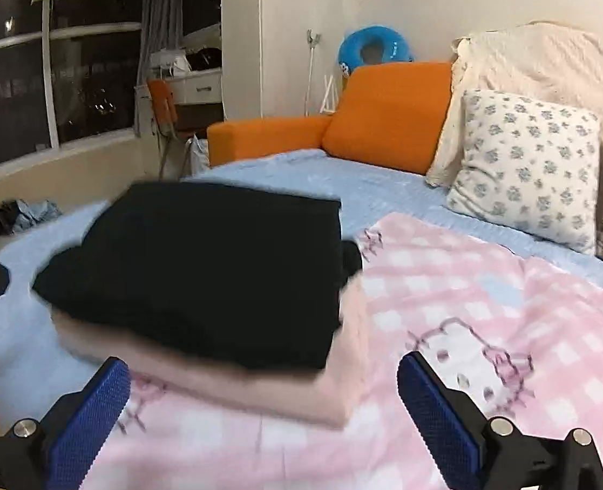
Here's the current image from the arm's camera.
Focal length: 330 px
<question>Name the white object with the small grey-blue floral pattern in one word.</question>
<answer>Cushion</answer>
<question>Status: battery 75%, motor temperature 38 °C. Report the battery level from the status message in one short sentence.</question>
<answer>The battery level is 75%.</answer>
<question>Which is at less depth: the spot at pixel 164,155 or the pink checked cartoon-cat sheet located at 508,334?</question>
<answer>the pink checked cartoon-cat sheet located at 508,334</answer>
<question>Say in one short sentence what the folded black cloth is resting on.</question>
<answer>The folded black cloth is resting on a folded pale pink cloth.</answer>
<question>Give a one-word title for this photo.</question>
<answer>Laundry</answer>
<question>Which is closer to the camera if you compare the folded pale pink garment located at 280,388 and the spot at pixel 508,154?</question>
<answer>the folded pale pink garment located at 280,388</answer>
